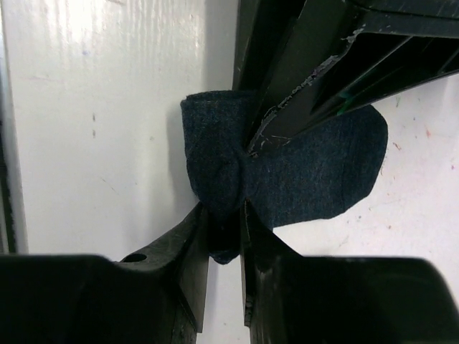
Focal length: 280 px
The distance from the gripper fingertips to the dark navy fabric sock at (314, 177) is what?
5.9 cm, roughly.
